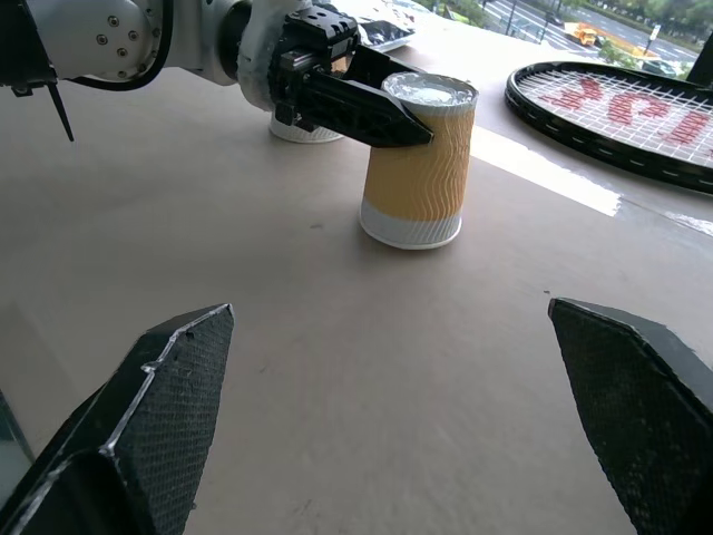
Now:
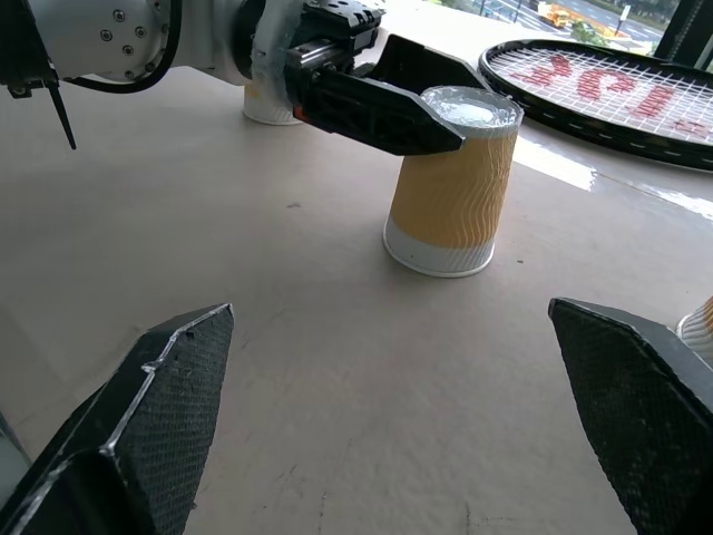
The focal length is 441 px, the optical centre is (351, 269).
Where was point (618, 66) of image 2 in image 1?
[651, 90]
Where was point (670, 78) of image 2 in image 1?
[705, 104]
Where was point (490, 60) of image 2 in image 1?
[519, 82]
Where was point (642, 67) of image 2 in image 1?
[675, 91]
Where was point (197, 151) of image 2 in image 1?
[223, 166]
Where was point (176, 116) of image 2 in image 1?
[204, 131]
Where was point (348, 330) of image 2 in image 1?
[367, 356]
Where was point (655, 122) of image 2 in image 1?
[689, 149]
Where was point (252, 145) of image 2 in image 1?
[277, 162]
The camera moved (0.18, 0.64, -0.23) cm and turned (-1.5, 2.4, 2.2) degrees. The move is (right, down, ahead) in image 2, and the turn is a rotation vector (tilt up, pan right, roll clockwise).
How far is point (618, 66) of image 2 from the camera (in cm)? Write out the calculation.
Match in image 1: (651, 90)
Lens distortion: small
Without the rotation = (651, 90) rotated by (1.5, -2.4, -2.2) degrees = (621, 71)
Shift in y = 71 - 66 = 5 px, too small to triangulate
Estimated depth ≈ 51.3 cm
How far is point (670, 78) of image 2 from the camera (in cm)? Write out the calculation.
Match in image 1: (705, 104)
Lens distortion: small
Without the rotation = (705, 104) rotated by (1.5, -2.4, -2.2) degrees = (672, 83)
Shift in y = 83 - 78 = 5 px, too small to triangulate
Estimated depth ≈ 49.4 cm
